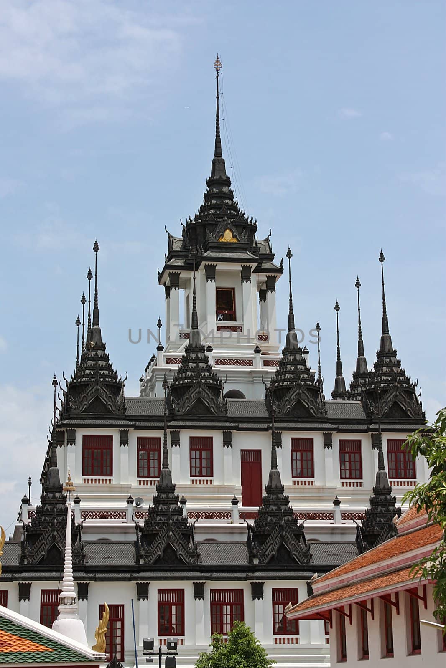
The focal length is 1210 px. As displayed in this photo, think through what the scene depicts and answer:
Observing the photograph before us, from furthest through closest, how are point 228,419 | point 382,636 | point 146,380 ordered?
point 146,380 → point 228,419 → point 382,636

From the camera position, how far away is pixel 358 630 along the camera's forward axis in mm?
35062

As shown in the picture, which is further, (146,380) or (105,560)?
(146,380)

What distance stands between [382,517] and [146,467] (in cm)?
1256

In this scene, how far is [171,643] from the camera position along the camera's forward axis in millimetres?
49469

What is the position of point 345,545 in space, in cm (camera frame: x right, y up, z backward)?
(589, -1013, -5825)

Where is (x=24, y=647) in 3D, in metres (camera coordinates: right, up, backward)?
(-4.53, -7.17, -27.77)

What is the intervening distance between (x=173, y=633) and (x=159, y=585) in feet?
7.20

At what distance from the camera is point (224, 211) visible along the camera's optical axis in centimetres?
7906

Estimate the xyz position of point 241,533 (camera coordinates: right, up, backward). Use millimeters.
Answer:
(904, -9834, -59719)

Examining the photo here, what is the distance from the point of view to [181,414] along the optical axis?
210 feet

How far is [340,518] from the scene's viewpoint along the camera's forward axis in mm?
61406

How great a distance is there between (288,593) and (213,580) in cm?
355

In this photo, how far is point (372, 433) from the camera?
6556 cm

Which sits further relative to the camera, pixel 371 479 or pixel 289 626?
pixel 371 479

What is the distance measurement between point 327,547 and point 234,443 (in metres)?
8.84

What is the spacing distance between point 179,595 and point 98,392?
13.6 metres

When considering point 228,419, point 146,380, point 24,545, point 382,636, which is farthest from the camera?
point 146,380

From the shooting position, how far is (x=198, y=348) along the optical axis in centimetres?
6781

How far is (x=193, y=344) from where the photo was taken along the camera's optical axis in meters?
68.1

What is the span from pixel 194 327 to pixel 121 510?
1334cm

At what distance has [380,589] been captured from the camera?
3066cm

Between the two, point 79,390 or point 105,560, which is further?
point 79,390
